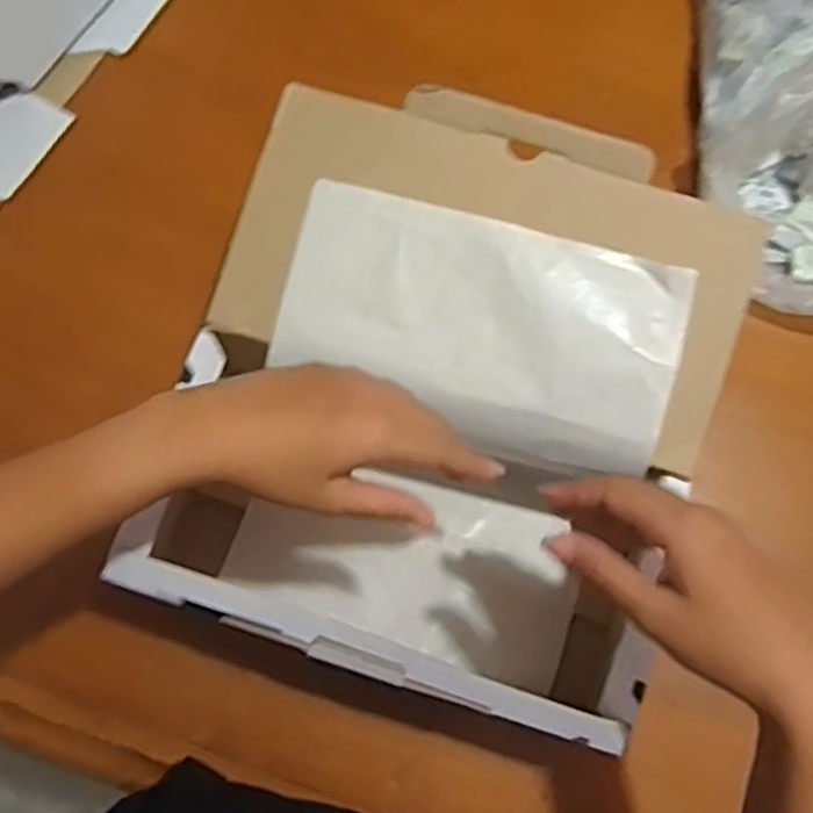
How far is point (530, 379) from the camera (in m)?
0.394
